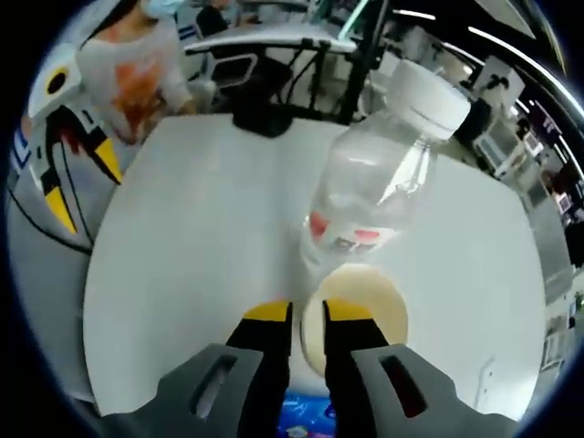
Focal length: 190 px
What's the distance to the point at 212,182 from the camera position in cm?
21.3 cm
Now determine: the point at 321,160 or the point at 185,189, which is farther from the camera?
The point at 321,160
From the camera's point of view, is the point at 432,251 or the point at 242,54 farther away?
The point at 242,54
